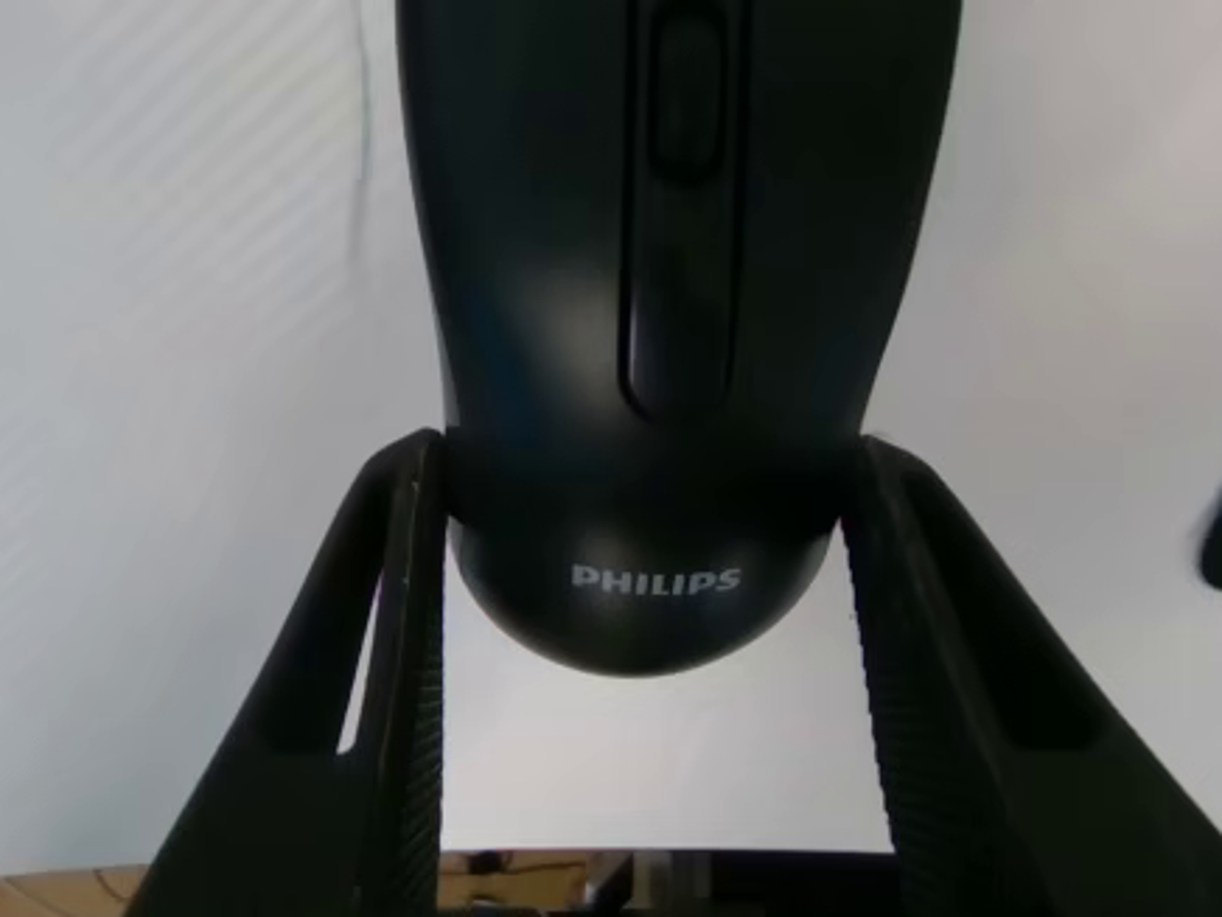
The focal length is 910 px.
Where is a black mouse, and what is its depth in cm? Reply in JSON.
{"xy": [676, 144], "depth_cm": 8.8}
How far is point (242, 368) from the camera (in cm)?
19.6
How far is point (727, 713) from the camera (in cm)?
25.6
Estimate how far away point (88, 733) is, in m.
0.254
